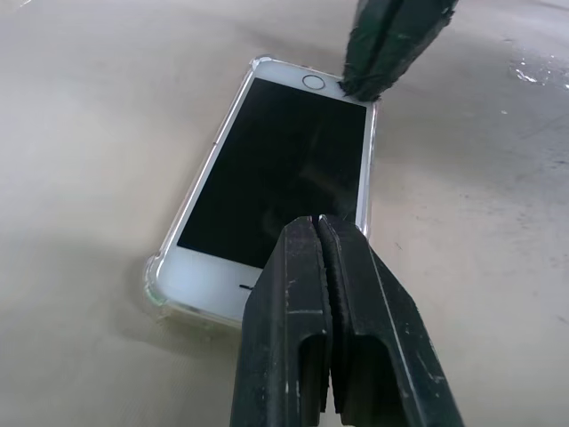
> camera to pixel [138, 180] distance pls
111 mm
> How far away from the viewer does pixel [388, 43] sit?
116 mm
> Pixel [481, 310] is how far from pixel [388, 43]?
88 mm
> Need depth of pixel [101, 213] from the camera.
102 mm
